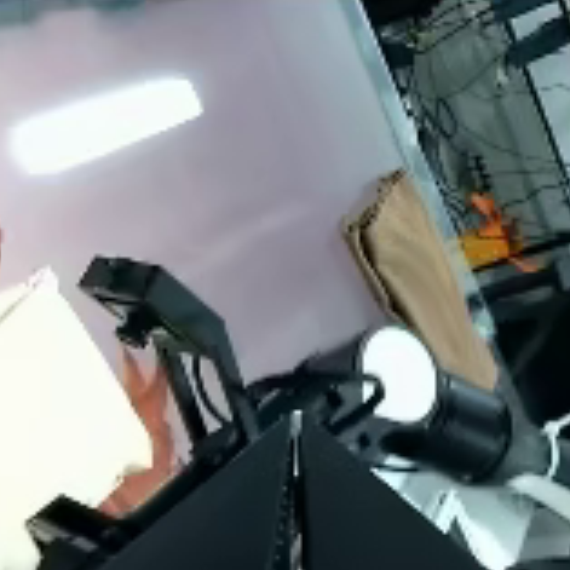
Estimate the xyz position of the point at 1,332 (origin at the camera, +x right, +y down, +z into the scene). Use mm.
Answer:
(-180, 30, 556)

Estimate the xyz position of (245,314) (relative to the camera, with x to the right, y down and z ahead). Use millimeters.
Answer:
(-36, 26, 779)

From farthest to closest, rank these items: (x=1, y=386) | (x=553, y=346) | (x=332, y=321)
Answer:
(x=553, y=346), (x=332, y=321), (x=1, y=386)

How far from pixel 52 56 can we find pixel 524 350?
1.466 meters

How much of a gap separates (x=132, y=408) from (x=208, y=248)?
18.6 centimetres

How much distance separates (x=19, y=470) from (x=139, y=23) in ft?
1.336

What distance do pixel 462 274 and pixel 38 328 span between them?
754 mm

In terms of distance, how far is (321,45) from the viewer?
1.034m

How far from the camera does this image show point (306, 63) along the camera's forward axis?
0.991m

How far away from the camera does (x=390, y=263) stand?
39.07 inches

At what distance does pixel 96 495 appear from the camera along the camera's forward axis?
1.901 feet

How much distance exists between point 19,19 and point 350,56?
0.530 m

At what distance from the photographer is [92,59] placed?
2.287 feet

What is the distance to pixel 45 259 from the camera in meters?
0.602

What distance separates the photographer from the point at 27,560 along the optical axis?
523 mm

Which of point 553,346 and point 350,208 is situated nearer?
point 350,208

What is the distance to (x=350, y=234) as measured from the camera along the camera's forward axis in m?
0.961

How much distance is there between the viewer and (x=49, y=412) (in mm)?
570

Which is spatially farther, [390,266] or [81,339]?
[390,266]

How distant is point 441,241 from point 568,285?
101.4cm

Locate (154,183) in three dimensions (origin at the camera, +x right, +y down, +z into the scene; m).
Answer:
(-0.107, -0.083, 0.720)

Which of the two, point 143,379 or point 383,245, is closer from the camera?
point 143,379

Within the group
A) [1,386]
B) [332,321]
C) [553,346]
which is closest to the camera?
[1,386]
